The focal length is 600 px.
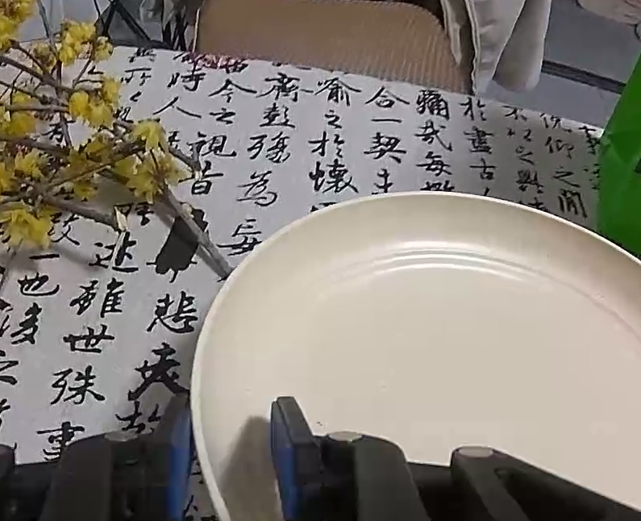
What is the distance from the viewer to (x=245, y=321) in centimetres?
18.6

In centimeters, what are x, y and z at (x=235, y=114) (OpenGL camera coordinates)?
(-5.1, 8.9, -35.9)

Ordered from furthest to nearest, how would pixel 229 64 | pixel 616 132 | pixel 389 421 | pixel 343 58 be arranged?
1. pixel 343 58
2. pixel 229 64
3. pixel 616 132
4. pixel 389 421

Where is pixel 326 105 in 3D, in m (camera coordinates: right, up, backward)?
(0.005, 0.098, -0.375)

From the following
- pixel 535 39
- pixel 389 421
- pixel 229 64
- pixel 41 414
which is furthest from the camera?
pixel 535 39

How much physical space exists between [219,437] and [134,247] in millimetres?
161

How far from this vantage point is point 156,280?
278mm

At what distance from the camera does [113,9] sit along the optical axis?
4.947 ft

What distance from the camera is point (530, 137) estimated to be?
1.255ft

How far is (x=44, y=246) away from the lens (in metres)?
0.28

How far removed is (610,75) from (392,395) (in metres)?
2.18

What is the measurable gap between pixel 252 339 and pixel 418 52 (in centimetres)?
74.5

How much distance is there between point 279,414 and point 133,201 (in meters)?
0.20

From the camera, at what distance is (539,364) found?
0.698 ft

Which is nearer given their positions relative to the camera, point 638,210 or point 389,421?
point 389,421

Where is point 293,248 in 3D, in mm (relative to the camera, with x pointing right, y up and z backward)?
(-10, 4, -211)

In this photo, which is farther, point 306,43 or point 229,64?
point 306,43

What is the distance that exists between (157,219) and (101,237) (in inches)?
1.19

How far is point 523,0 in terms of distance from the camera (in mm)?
897

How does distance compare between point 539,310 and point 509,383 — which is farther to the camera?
point 539,310

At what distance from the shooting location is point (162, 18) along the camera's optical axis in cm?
99.4

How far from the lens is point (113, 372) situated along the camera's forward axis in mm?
245

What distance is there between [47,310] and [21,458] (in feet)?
0.24
